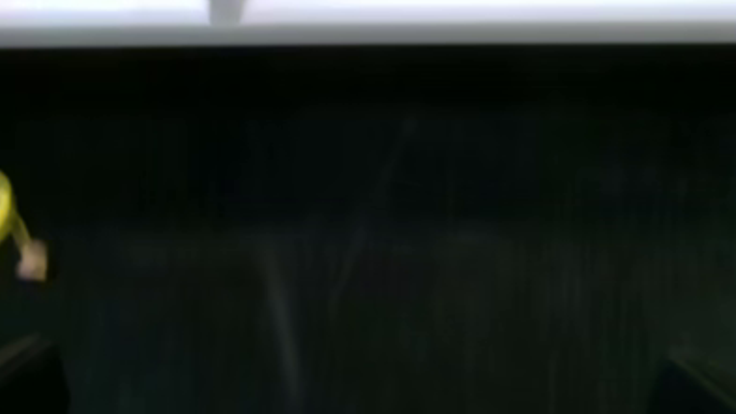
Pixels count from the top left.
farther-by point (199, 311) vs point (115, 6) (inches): 2.6
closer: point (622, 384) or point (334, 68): point (622, 384)
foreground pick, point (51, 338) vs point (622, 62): point (51, 338)
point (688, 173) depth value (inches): 12.6
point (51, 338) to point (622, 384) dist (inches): 9.5
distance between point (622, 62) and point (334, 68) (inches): 6.9
